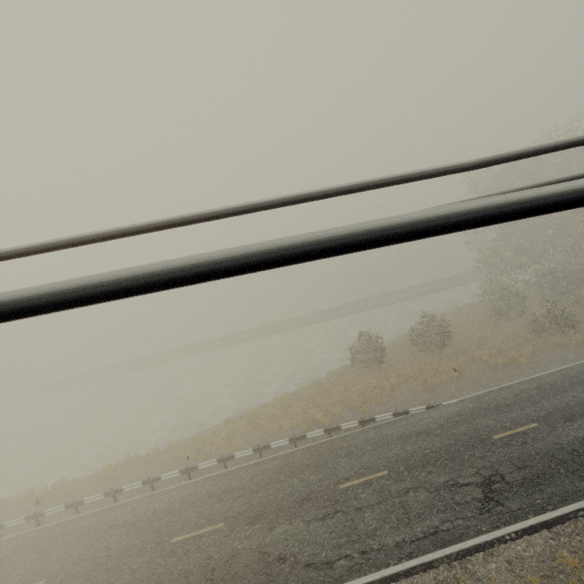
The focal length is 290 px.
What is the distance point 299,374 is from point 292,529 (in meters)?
16.5

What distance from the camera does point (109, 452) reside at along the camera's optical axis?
22578mm

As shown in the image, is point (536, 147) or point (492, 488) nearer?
point (536, 147)

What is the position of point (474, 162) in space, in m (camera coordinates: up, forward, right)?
(0.91, 2.05, 1.28)

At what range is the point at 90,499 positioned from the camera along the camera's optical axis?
15.3 meters

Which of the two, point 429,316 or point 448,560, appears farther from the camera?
point 429,316

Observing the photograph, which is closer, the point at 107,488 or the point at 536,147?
the point at 536,147

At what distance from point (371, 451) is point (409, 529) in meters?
4.21

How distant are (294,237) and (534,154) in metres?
2.33

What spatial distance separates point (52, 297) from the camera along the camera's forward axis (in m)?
0.74

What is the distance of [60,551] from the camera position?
43.2 ft

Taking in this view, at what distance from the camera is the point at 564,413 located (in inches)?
542

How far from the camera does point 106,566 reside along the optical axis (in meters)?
11.8

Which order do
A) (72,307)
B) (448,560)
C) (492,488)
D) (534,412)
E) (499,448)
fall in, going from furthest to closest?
1. (534,412)
2. (499,448)
3. (492,488)
4. (448,560)
5. (72,307)

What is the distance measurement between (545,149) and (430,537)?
12570 millimetres

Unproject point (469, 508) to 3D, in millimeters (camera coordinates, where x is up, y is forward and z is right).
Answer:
(-7828, 10547, 6411)

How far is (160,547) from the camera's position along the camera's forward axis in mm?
12094

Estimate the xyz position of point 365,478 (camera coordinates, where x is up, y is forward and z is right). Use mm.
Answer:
(-8263, 12930, 3253)

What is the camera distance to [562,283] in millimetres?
24906

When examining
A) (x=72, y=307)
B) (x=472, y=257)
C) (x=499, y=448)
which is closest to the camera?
(x=72, y=307)
